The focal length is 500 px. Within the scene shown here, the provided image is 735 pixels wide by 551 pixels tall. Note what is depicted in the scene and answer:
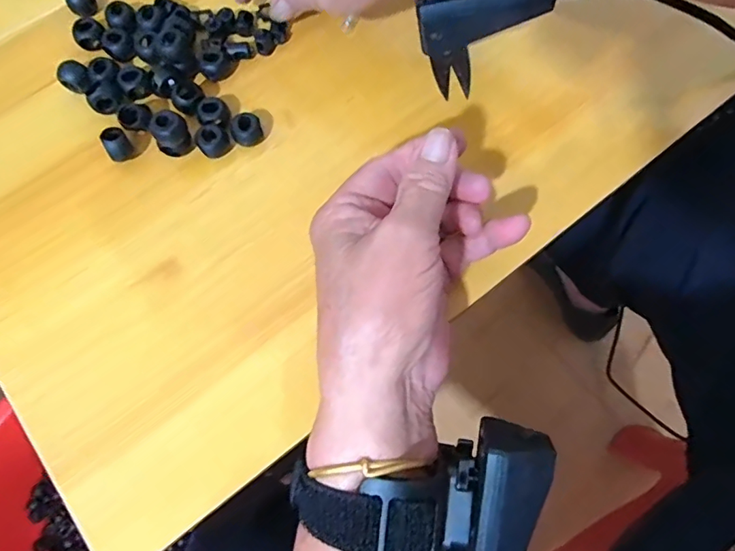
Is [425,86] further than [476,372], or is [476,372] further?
[476,372]

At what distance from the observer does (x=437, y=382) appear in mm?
198

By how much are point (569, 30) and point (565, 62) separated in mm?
23

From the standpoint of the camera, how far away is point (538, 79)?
284mm

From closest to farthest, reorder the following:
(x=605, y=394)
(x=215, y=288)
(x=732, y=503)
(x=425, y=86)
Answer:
(x=215, y=288)
(x=425, y=86)
(x=732, y=503)
(x=605, y=394)

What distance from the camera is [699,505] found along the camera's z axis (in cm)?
33.5

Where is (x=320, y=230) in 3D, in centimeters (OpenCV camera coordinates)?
(-1.9, -1.8, 20.2)

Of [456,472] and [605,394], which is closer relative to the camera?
[456,472]

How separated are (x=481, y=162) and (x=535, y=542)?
57.7cm

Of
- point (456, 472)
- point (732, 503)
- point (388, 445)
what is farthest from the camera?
point (732, 503)

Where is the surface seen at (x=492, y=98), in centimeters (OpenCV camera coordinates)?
(7.1, -10.0, 28.1)

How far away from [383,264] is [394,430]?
6.0 centimetres

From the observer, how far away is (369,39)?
0.289 metres

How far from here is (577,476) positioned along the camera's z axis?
674 millimetres

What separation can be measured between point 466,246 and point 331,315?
83 millimetres

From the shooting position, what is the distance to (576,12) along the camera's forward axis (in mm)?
298

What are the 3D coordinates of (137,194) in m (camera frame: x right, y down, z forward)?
(-0.123, -0.043, 0.266)

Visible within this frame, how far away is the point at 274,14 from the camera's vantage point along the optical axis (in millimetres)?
279

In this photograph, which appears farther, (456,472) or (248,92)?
(248,92)

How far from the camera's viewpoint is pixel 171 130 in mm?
252

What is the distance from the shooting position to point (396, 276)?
17.4 centimetres

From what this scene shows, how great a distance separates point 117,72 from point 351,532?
0.858 ft

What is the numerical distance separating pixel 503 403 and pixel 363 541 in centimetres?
59.7
